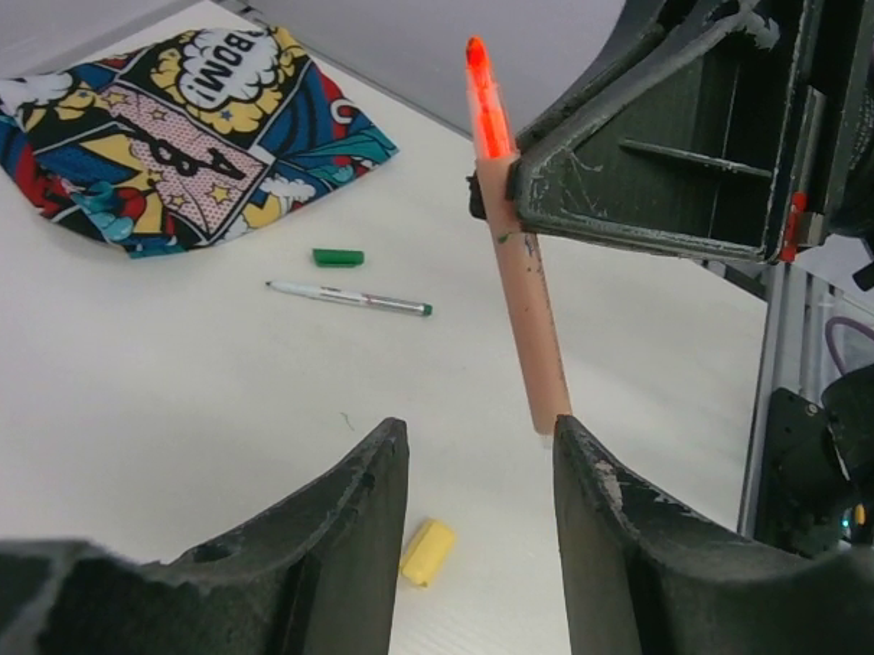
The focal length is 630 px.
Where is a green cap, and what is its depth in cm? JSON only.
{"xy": [336, 257], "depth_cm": 51.5}
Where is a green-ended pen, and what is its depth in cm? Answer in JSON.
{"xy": [351, 299], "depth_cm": 50.0}
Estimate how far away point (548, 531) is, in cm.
44.4
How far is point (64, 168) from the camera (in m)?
0.43
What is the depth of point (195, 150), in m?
0.50
